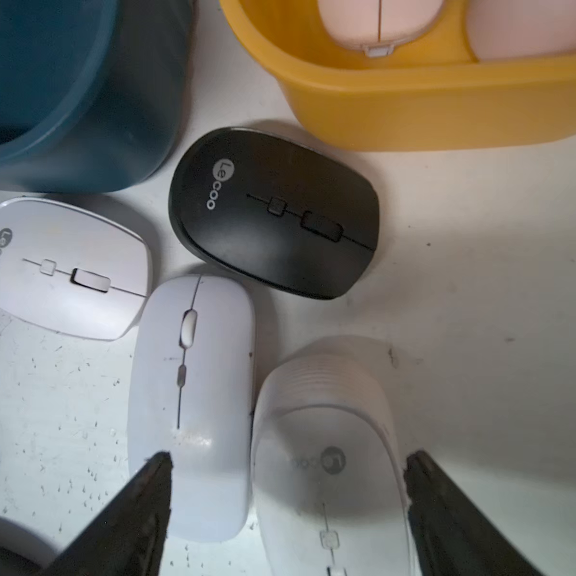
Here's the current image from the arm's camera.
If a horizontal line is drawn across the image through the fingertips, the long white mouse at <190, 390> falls above it.
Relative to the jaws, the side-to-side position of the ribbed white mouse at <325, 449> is 1.2 centimeters right.
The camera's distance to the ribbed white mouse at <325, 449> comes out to 11.7 centimeters.
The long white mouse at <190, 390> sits 5.8 centimeters from the gripper's fingertips.
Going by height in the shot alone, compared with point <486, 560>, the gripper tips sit higher.
